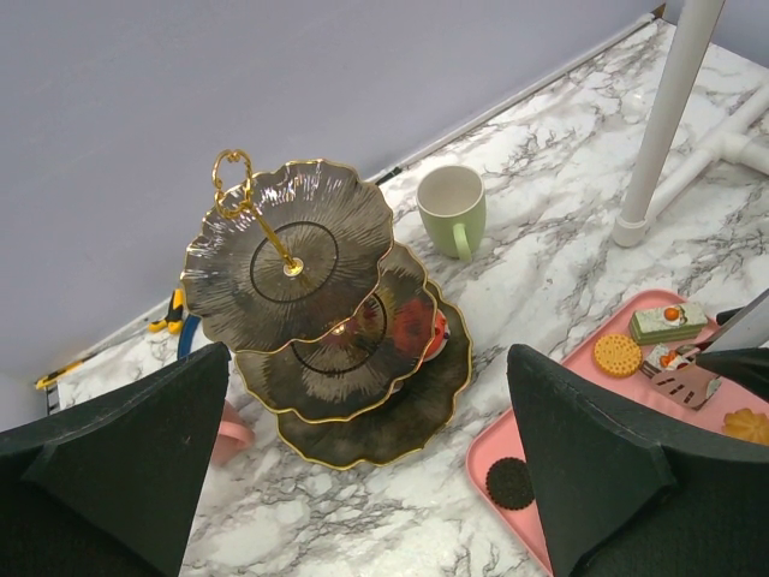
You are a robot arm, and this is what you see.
Question: Please tell me how long the green mug near x=452, y=192 is. Measure in cm.
Answer: 11.1

Question: Find which of the pink mug near x=236, y=438 and the green mug near x=452, y=192 lies farther from the camera.
Answer: green mug

Question: will need to grip the green mug near x=452, y=192, how wide is it
Measure in cm.
Answer: 7.6

Question: Based on this photo, what's the distance between the pink mug near x=236, y=438 and the yellow pastry near x=618, y=355, in cm?
Answer: 40.9

